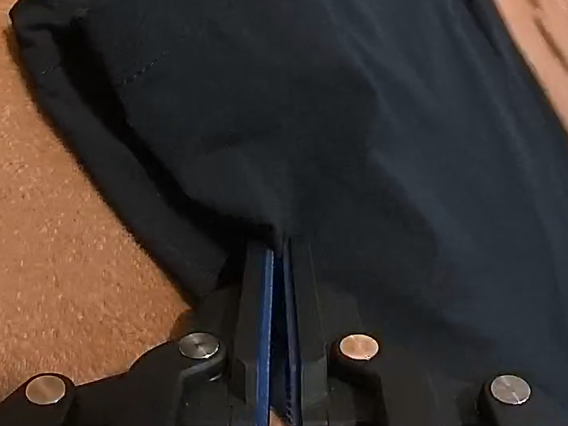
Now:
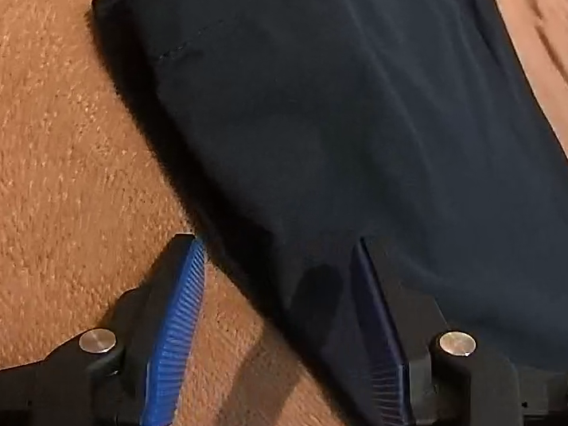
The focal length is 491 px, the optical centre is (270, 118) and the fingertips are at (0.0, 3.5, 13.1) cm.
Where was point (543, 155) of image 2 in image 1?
[549, 151]
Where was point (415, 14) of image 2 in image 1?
[396, 4]
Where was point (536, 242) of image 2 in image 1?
[542, 241]
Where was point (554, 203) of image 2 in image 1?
[563, 201]
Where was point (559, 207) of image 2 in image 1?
out of view
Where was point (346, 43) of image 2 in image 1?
[323, 42]
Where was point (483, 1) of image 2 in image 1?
out of view
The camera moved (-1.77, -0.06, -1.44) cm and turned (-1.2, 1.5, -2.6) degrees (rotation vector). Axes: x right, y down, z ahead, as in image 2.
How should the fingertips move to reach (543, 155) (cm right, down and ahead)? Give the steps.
Same point in image 1: (549, 151)
Lens distortion: too large to triangulate
Depth ≈ 26.6 cm
Right of the camera ≈ 16.7 cm
Down from the camera ≈ 2.3 cm
From the fingertips = (right, down, depth) - fingertips = (16.7, 2.3, 26.6) - (0.0, 3.5, 13.1) = (16.7, -1.2, 13.5) cm
Between the fingers? no
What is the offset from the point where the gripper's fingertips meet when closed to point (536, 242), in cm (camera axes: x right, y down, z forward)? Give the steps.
Same point in image 1: (542, 241)
Lens distortion: too large to triangulate
Depth ≈ 23.2 cm
Right of the camera ≈ 14.5 cm
Down from the camera ≈ 6.8 cm
From the fingertips = (right, down, depth) - fingertips = (14.5, 6.8, 23.2) - (0.0, 3.5, 13.1) = (14.5, 3.3, 10.1) cm
Between the fingers? no
